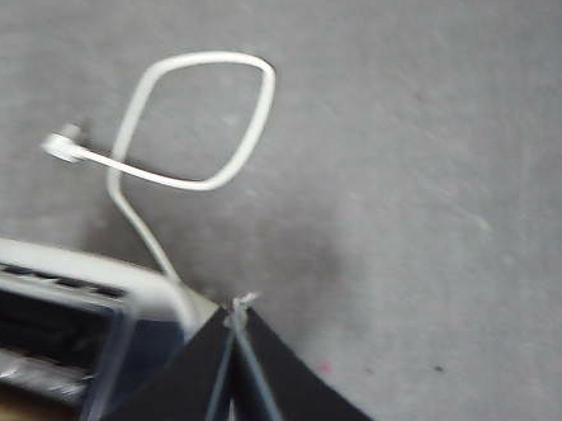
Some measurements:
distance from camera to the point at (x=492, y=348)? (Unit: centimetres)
Around 45.1 centimetres.
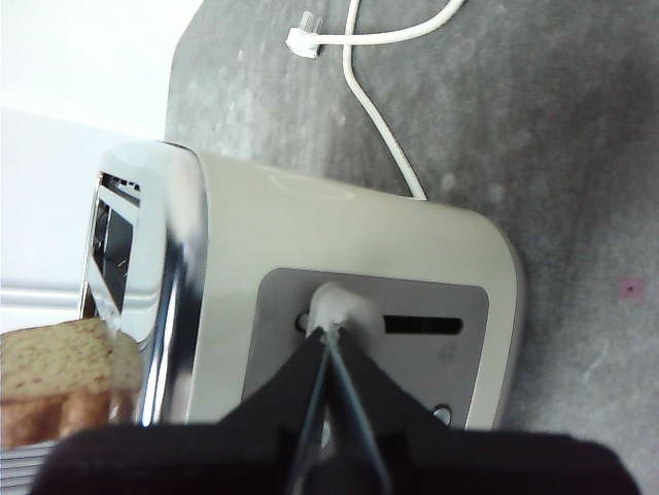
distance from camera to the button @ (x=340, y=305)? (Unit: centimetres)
Around 14.2 centimetres.
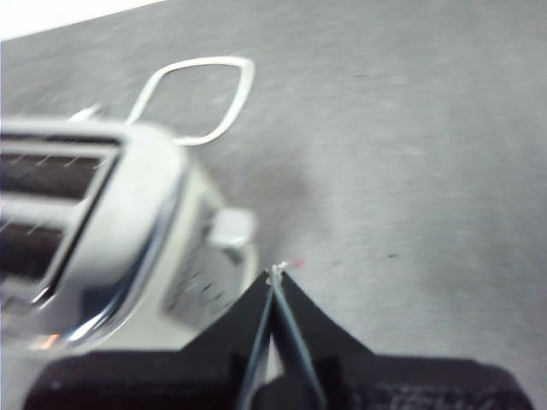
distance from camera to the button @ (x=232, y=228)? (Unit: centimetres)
Around 25.9 centimetres.
